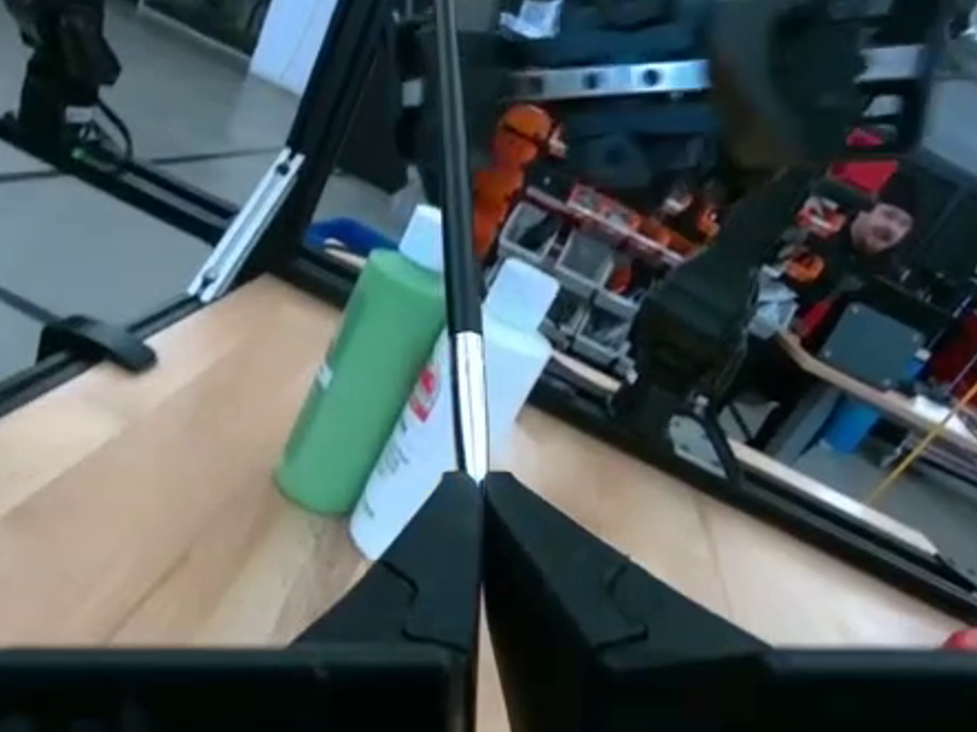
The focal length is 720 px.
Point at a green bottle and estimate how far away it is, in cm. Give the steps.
Position in the image: (393, 316)
Endpoints: (334, 341), (414, 378)
Apparent span = √((414 − 334)² + (378 − 341)²) = 88 px
Real span ≈ 4.4 cm
Depth = focal length × real span / apparent span = 720 × 4.4 / 88 = 36.0 cm
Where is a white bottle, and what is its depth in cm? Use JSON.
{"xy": [417, 453], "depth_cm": 33.3}
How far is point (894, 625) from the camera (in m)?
0.55
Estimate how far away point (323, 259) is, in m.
0.66
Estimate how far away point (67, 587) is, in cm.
27.2
